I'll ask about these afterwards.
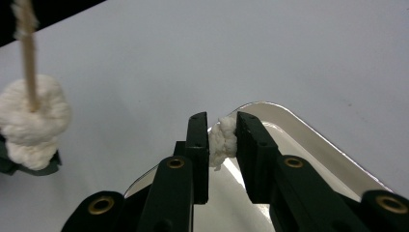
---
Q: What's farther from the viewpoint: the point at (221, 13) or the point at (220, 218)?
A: the point at (221, 13)
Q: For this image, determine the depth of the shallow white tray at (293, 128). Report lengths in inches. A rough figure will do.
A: 6 inches
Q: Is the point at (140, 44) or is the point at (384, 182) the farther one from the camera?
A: the point at (140, 44)
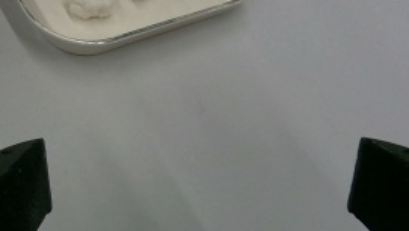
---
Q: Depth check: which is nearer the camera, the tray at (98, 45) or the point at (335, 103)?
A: the tray at (98, 45)
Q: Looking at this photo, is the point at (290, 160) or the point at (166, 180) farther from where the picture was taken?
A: the point at (290, 160)
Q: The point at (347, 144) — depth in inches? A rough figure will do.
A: 8 inches
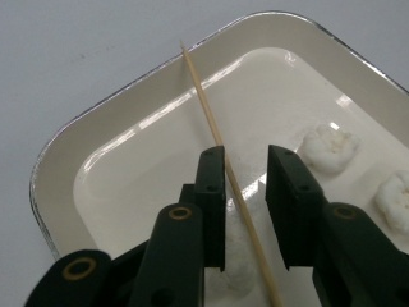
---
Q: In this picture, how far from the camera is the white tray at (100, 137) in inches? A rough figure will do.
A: 5 inches
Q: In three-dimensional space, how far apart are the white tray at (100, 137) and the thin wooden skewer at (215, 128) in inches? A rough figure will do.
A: 2 inches
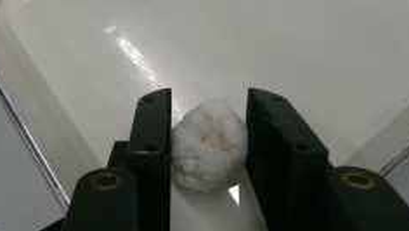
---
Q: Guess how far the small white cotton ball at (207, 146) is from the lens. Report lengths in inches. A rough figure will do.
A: 4 inches
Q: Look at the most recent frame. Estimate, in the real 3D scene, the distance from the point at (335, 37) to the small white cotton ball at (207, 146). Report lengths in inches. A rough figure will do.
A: 3 inches
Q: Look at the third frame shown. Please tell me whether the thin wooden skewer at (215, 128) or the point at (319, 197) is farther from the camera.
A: the thin wooden skewer at (215, 128)
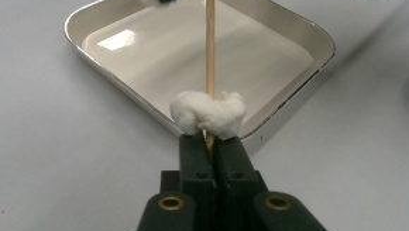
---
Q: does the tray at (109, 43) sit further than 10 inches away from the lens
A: no
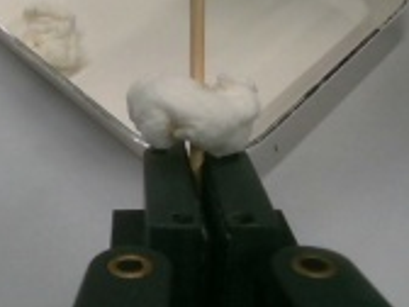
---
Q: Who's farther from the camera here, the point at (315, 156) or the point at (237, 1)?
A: the point at (237, 1)
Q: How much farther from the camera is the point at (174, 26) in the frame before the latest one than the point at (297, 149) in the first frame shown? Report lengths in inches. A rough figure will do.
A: 3 inches
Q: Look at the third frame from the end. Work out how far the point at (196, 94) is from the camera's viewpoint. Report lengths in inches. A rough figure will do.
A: 5 inches
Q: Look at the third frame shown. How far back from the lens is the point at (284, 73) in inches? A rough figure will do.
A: 6 inches
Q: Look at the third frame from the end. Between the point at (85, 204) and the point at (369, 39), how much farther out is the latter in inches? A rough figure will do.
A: 3 inches
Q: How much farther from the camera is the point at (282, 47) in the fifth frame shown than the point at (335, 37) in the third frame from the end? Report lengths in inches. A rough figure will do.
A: 5 inches
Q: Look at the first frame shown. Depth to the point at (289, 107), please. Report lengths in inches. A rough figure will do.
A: 7 inches
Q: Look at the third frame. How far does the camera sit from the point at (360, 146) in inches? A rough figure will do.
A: 5 inches
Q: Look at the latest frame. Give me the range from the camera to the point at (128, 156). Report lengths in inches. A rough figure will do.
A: 7 inches
